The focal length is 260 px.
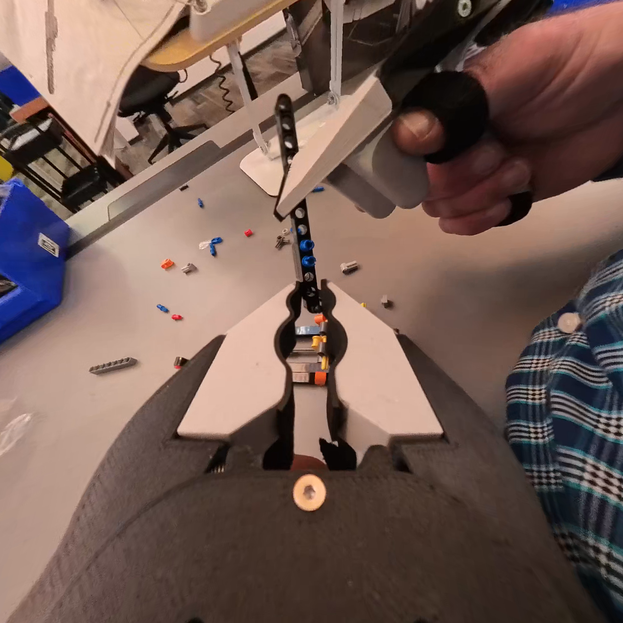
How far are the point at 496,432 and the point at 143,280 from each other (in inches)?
16.14

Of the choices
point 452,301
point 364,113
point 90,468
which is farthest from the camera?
point 90,468

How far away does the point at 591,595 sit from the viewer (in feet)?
0.21

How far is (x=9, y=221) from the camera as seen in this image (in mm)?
385

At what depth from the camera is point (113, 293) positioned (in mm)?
365

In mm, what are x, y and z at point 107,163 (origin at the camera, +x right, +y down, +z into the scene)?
(-1263, -914, 1617)

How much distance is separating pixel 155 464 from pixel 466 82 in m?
0.17

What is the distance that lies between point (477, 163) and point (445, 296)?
0.10m

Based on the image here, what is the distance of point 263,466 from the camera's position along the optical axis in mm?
181

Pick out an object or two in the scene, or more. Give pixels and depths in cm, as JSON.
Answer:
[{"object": "beam", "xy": [309, 286], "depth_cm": 13.8}, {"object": "table", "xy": [437, 304], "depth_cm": 21.0}]

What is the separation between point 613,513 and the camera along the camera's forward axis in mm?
65

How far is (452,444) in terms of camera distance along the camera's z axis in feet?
0.20

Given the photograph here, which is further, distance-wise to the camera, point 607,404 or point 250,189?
point 250,189

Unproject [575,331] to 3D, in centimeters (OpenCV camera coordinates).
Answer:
(11.9, 0.9, 11.8)

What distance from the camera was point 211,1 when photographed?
22.8 cm

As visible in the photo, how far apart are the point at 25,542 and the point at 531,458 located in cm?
36.1

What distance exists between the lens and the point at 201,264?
13.23 inches

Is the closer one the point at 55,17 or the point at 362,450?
the point at 362,450
